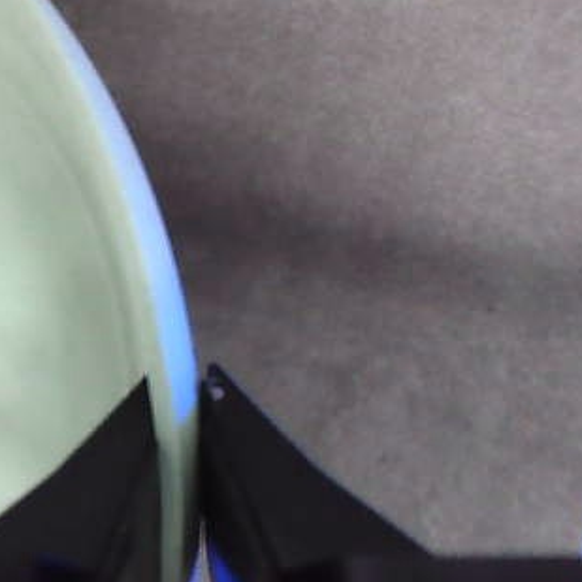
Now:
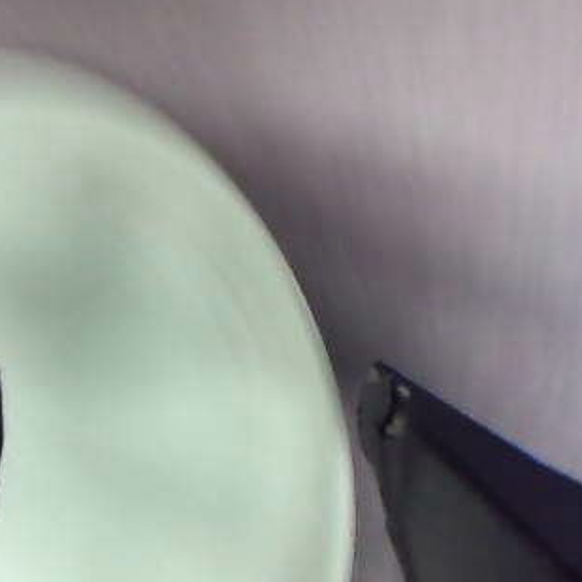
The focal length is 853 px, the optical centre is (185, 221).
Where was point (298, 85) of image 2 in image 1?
[319, 6]
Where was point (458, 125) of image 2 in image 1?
[445, 20]
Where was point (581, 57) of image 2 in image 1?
out of view
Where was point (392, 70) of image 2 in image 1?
out of view
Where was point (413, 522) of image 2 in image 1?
on the gripper
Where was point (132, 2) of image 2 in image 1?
out of view
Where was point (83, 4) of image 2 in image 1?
out of view
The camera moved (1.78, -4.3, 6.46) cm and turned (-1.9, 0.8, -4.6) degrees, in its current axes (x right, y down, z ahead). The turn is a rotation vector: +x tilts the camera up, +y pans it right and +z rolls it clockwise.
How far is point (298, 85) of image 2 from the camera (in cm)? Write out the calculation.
Same point in image 1: (319, 6)
Lens distortion: small
Without the rotation = (319, 6) rotated by (1.9, -0.8, 4.6) degrees = (326, -13)
Shift in y = -13 − 85 = -98 px
Pixels from centre = -13 − 221 = -234 px
Depth = (focal length × move down − pixels from centre × move ahead) / shift = (853 × (-4.3) − (-234) × 6.46) / (-98) = (-3667.9 − (-1511.64)) / (-98) = -2156.26 / (-98) = 22.0 cm
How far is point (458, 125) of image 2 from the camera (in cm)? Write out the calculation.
Same point in image 1: (445, 20)
Lens distortion: small
Without the rotation = (445, 20) rotated by (1.9, -0.8, 4.6) degrees = (451, 12)
Shift in y = 12 − 125 = -113 px
Pixels from centre = 12 − 221 = -209 px
Depth = (focal length × move down − pixels from centre × move ahead) / shift = (853 × (-4.3) − (-209) × 6.46) / (-113) = (-3667.9 − (-1350.14)) / (-113) = -2317.76 / (-113) = 20.5 cm
